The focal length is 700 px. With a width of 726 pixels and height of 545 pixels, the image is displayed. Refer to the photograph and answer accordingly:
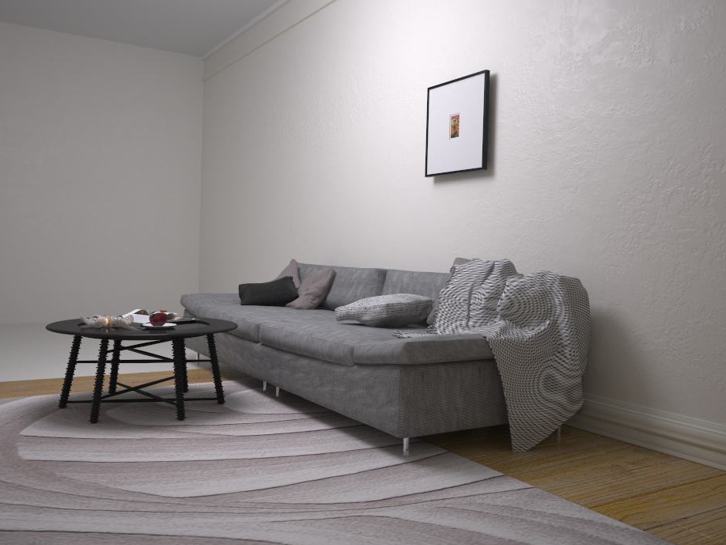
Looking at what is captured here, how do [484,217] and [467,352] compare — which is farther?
[484,217]

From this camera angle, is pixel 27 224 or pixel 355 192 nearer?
pixel 355 192

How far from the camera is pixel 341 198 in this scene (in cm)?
561

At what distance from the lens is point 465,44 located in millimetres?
4267

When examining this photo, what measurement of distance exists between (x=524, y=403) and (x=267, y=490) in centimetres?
120

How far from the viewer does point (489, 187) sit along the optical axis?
407 centimetres

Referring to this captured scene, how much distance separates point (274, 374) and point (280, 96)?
3604 millimetres

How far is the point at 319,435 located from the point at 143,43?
643 cm

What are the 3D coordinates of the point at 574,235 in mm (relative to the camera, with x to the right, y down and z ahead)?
(1068, -188, 3504)

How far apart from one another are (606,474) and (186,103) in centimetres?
719

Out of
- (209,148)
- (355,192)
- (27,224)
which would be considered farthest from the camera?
(209,148)

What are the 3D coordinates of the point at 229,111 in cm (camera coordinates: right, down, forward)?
(-149, -180, 784)

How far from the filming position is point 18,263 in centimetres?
771

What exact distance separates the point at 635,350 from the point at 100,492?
90.8 inches

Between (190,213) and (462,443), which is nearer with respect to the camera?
(462,443)

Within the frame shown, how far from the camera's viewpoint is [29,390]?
4.11 m

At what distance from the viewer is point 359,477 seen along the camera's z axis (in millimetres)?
2603

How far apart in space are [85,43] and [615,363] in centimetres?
704

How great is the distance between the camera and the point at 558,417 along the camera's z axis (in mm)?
3055

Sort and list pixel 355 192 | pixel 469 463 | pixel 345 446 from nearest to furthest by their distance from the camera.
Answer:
1. pixel 469 463
2. pixel 345 446
3. pixel 355 192

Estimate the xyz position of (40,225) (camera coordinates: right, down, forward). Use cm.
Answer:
(-353, -52, 780)

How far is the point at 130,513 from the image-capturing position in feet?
7.26

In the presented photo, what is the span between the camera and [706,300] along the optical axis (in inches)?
113
